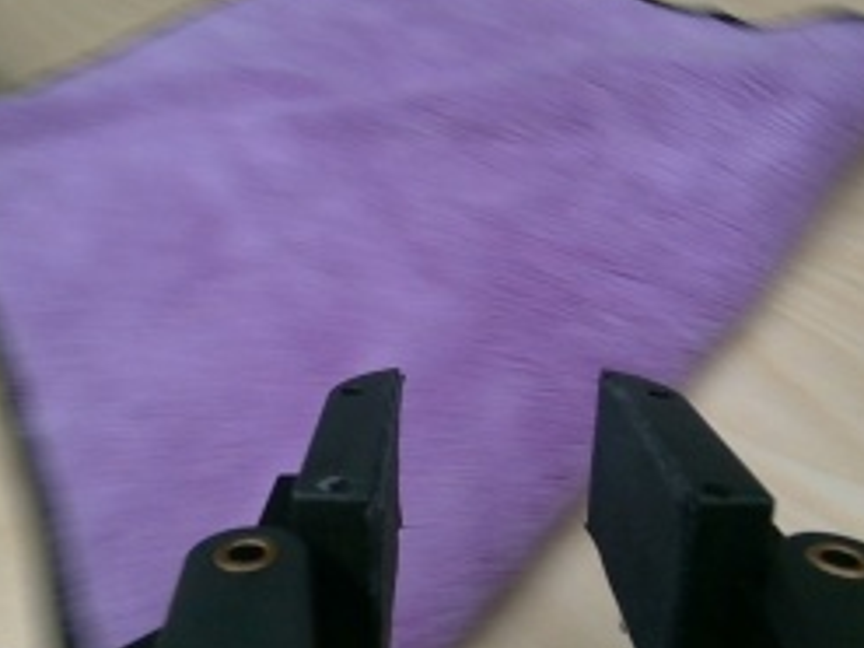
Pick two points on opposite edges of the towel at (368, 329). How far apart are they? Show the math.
True size ≈ 25.9 cm
Opposite edges: (33, 450), (857, 155)
Apparent size = √((857 - 33)² + (450 - 155)²) = 875 px
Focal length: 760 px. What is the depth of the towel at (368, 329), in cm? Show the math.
Depth = focal length · true size / apparent size = 760 · 25.9 / 875 = 22.5 cm
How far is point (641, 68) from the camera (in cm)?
28.1
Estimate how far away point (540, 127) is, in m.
0.266
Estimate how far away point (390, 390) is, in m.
0.100
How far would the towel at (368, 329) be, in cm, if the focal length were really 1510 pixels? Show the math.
Depth = focal length · true size / apparent size = 1510 · 25.9 / 875 = 44.7 cm
